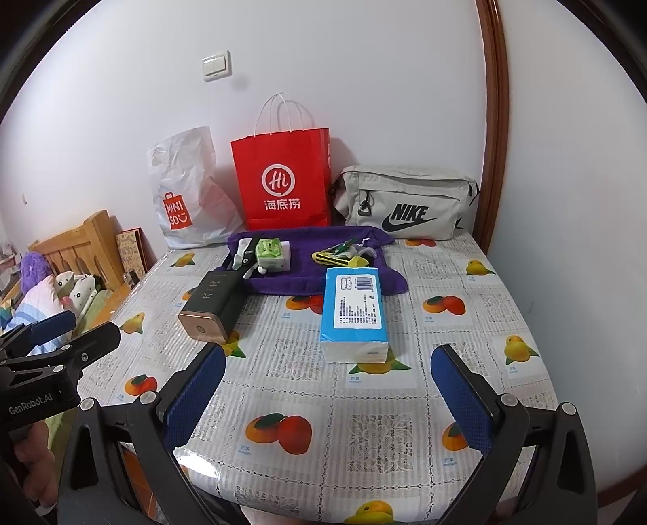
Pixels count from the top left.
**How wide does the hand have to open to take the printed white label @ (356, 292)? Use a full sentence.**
In reality, the printed white label @ (356, 292) is 64 millimetres wide.

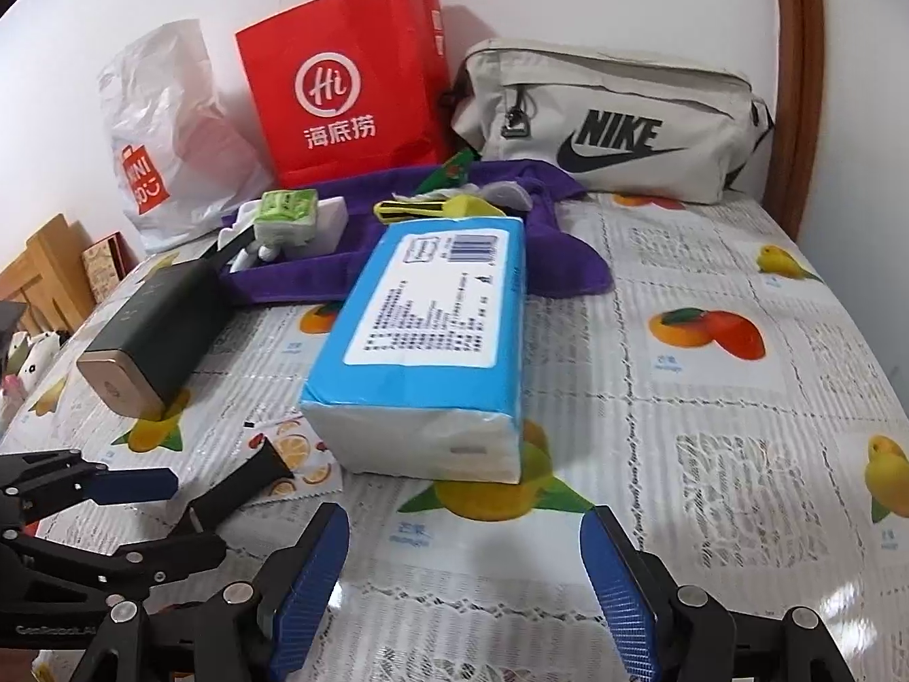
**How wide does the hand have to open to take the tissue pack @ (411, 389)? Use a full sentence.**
In reality, the tissue pack @ (411, 389) is 87 millimetres wide.

